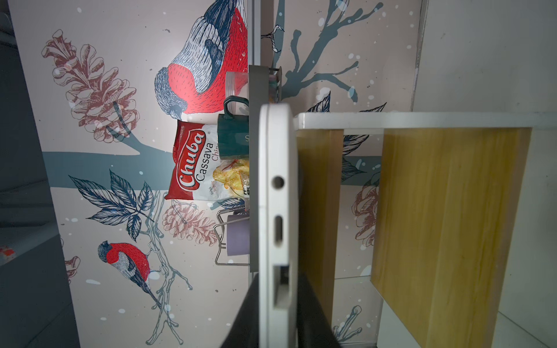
From this vantage point, how far off is point (128, 309)? Measure in meters. Leave out the unit.
0.583
If you measured from the camera, would point (463, 74) or point (72, 273) be closer?
point (463, 74)
What depth would a depth sensor at the camera report for point (424, 207)? Measure in meters. Leave out the unit.
0.270
